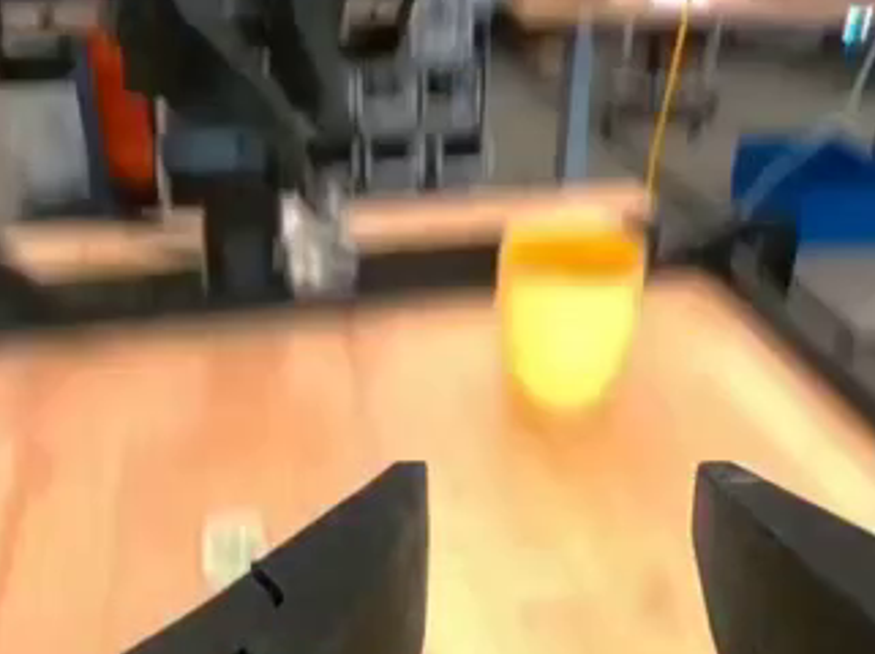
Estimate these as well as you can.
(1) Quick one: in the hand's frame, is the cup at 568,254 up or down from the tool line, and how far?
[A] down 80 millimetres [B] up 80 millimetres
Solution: A
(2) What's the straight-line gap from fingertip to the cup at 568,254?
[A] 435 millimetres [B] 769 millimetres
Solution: A
